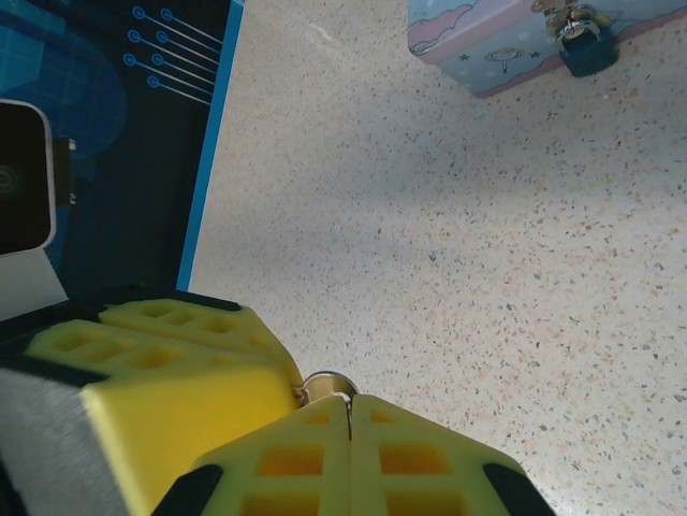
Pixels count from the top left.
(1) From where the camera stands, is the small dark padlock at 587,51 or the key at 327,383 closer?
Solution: the key
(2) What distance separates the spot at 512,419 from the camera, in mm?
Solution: 261 mm
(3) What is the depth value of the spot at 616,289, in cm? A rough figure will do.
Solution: 23 cm
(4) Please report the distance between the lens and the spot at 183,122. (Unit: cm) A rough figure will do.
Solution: 71 cm
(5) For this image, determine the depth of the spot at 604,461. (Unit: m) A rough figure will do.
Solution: 0.22 m
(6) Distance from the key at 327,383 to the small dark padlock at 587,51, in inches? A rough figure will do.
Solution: 10 in
